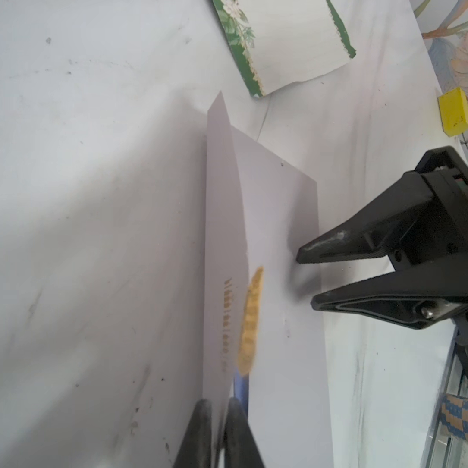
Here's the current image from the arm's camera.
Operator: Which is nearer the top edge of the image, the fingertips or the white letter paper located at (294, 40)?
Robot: the white letter paper located at (294, 40)
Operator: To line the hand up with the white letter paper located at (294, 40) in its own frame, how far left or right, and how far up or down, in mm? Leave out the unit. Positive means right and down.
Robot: +61, -126
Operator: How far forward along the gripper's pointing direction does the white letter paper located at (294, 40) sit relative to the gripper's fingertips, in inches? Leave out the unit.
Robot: 8.8
